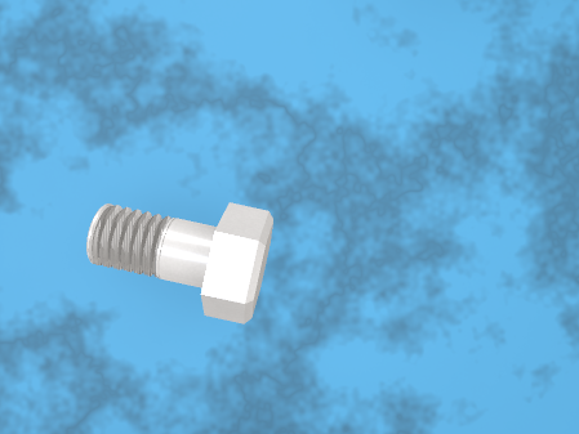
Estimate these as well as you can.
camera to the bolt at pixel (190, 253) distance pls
approximately 138 mm
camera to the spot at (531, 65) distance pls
approximately 163 mm
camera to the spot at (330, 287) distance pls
approximately 163 mm
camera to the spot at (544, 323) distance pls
approximately 162 mm
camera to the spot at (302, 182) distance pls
approximately 164 mm
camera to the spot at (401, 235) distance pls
approximately 163 mm
